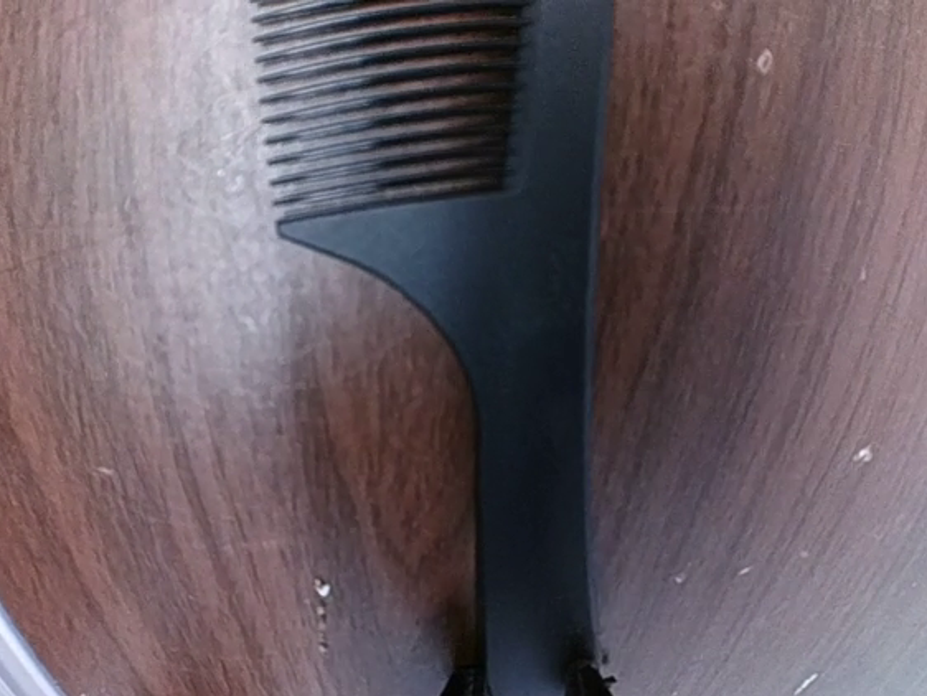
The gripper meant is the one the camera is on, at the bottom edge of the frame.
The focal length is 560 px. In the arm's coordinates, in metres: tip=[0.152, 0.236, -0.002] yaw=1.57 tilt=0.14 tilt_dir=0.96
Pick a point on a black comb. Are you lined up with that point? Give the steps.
Black comb: pixel (436, 127)
Where the gripper would land: (524, 686)
Error right in the image ≈ -0.007 m
Error up in the image ≈ 0.091 m
Image right, in the arm's axes = (cos(yaw), sin(yaw)) = (cos(1.57), sin(1.57)) = (0.001, 1.000)
Image up, in the arm's axes = (-sin(yaw), cos(yaw)) = (-1.000, 0.001)
Move = error right × image right + error up × image up = -0.007 × (0.001, 1.000) + 0.091 × (-1.000, 0.001) = (-0.091, -0.007) m
Target = tip + move = (0.152, 0.236) + (-0.091, -0.007) = (0.061, 0.229) m
Distance to move = √((-0.091)² + (-0.007)²) = 0.091 m
Lined up (within 0.02 m)? 0.091 ≥ 0.02, so no
